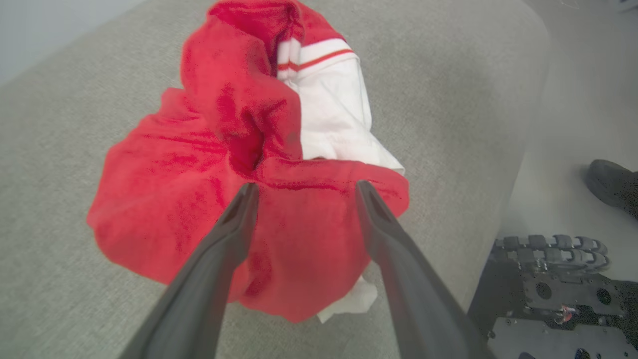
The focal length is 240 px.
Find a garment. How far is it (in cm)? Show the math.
Position in the image: (200, 164)
Edges: (149, 114), (408, 203)
Apparent span = sqrt((408 - 149)^2 + (203 - 114)^2) = 274 px
Real span ≈ 16.7 cm
Distance from the camera = focal length * real span / apparent span = 240 * 16.7 / 274 = 14.6 cm
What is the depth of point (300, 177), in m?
0.120
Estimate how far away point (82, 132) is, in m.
0.198
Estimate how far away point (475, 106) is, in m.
0.244
